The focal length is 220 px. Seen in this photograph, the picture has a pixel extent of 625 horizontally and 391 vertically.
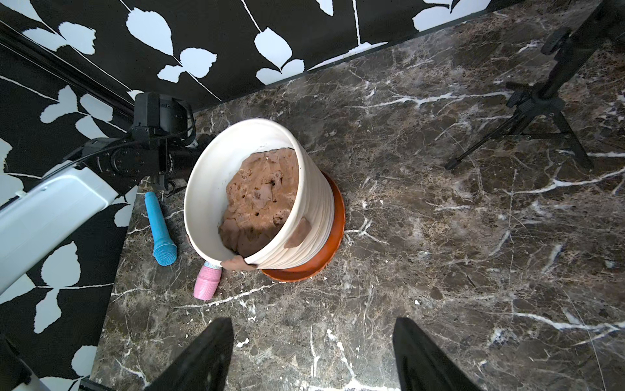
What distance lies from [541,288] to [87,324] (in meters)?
0.97

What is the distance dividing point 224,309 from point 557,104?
0.60 meters

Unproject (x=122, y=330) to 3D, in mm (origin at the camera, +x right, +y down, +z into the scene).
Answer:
(-478, 308, 557)

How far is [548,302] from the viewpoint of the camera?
0.28 meters

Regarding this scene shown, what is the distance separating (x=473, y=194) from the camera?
0.34m

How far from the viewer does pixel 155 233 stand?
0.55 metres

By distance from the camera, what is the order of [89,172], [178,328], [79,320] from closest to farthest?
[89,172]
[178,328]
[79,320]

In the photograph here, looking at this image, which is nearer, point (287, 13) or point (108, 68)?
point (287, 13)

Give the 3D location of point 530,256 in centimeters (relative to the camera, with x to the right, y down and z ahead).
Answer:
(30.0, 7.0, 29.6)

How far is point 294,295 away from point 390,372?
7.28 inches

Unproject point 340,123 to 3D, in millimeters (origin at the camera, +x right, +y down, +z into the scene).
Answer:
(66, -156, 471)

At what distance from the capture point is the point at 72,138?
0.59 metres

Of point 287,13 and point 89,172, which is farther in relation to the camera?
point 287,13

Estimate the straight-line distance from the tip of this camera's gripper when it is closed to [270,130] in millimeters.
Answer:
285

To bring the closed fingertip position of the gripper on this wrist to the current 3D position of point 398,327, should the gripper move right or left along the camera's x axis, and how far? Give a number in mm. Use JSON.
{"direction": "right", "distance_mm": 37}

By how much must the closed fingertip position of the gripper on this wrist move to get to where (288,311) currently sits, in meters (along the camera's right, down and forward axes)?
(-0.040, 0.139, 0.310)

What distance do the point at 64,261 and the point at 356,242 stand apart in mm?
736

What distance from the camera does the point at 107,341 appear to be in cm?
56.9

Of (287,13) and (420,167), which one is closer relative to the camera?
(420,167)

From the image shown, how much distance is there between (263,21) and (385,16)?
0.845ft

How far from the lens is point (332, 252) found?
0.38 meters

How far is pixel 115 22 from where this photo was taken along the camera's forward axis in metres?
0.47

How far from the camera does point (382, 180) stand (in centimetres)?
40.2

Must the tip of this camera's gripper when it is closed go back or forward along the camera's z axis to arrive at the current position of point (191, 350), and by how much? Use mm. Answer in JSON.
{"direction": "back", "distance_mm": 23}

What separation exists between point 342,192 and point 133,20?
1.859 feet

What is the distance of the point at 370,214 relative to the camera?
394mm

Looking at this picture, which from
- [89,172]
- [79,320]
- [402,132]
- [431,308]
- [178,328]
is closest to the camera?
[89,172]
